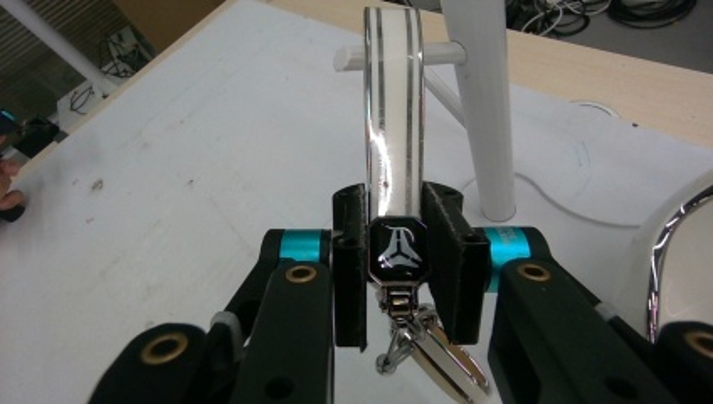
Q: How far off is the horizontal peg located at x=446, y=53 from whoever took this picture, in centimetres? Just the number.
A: 12.7
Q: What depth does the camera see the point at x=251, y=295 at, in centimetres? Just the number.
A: 7.4
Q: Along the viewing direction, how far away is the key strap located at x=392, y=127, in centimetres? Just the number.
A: 9.9
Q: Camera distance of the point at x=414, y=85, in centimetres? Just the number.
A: 9.5
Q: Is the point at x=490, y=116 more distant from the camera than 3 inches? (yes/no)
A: yes
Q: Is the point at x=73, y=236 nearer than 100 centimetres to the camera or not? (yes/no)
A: yes
